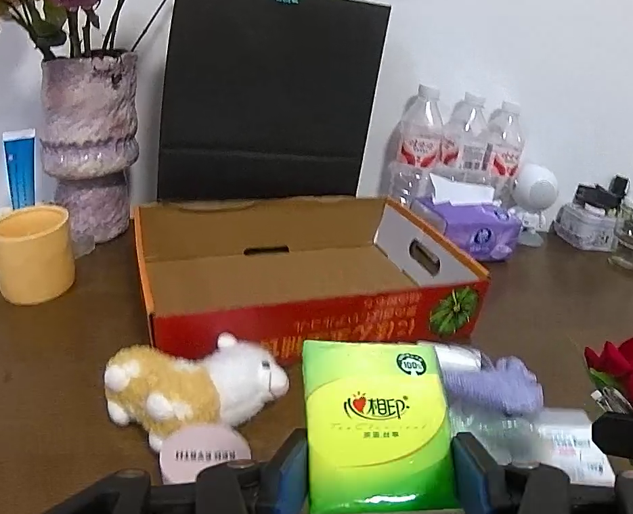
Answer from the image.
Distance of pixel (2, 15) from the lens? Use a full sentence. The camera sees pixel (2, 15) at a depth of 41.7cm.
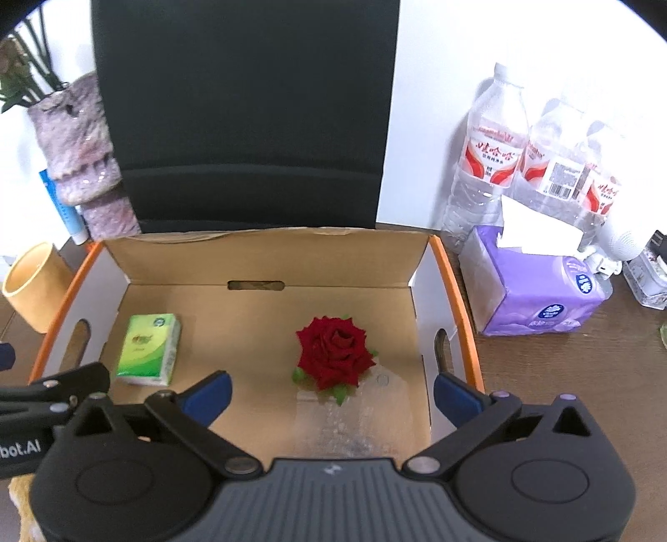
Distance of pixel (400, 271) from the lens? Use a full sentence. The camera sees pixel (400, 271) at a depth of 28.6cm.
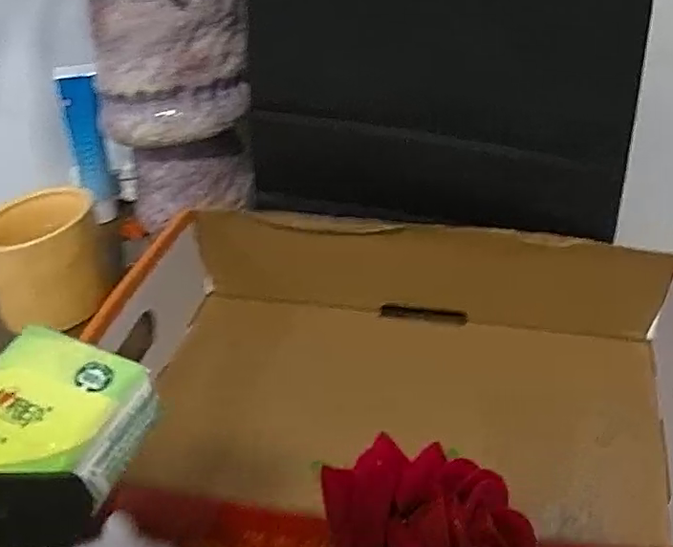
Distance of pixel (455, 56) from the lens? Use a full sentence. The camera sees pixel (455, 56) at a depth of 40.3cm.
